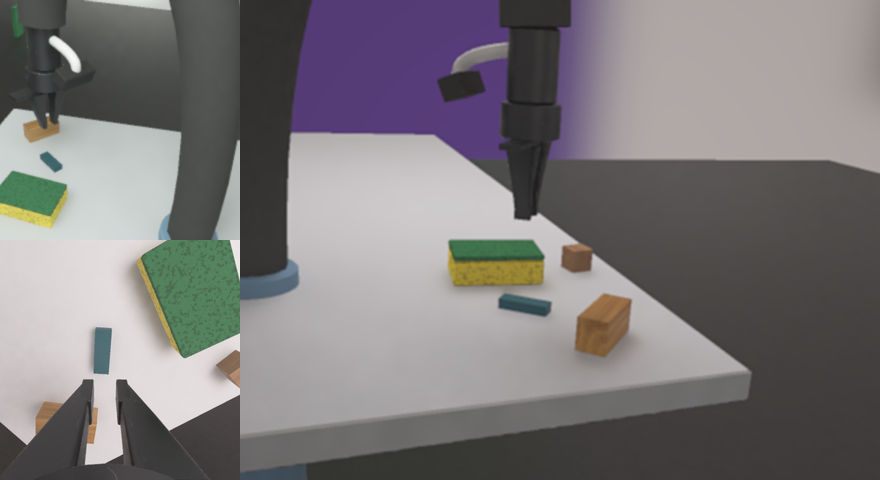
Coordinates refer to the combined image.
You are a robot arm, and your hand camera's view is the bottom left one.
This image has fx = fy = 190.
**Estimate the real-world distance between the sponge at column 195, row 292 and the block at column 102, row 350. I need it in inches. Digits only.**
4.2

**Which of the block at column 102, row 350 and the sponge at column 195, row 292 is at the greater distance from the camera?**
block

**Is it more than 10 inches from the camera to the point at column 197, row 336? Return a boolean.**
False

